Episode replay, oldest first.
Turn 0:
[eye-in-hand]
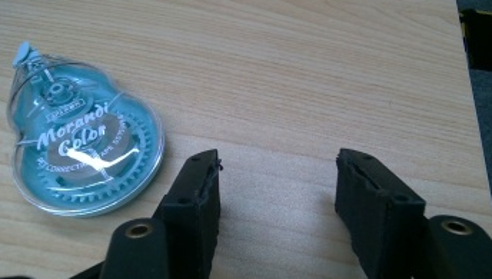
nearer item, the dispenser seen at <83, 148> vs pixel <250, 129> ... the dispenser seen at <83, 148>
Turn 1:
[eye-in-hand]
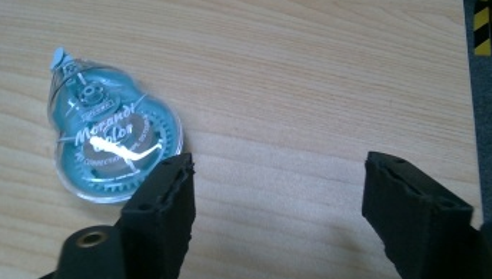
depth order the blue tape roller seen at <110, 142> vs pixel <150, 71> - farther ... pixel <150, 71>
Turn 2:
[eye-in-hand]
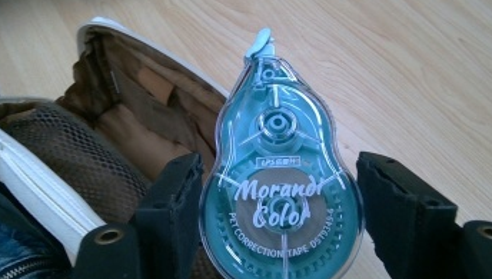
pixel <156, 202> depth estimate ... 2.8 inches
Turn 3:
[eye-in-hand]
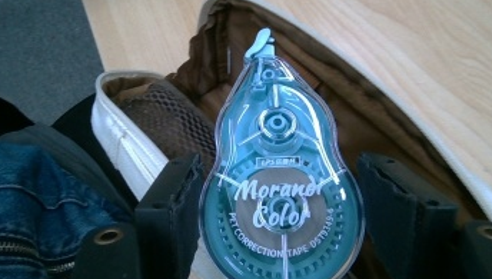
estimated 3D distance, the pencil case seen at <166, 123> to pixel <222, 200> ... 4.1 inches
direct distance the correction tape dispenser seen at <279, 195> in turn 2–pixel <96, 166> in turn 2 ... 6.1 inches
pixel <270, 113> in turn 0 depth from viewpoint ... 5.3 inches
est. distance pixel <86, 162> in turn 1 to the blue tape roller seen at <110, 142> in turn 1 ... 0.5 inches
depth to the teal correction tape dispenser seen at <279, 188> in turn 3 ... 3.3 inches
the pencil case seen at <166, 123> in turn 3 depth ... 7.0 inches
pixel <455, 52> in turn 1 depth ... 6.4 inches
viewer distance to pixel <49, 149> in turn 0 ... 4.3 inches
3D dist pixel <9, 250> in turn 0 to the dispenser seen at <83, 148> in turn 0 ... 1.6 inches
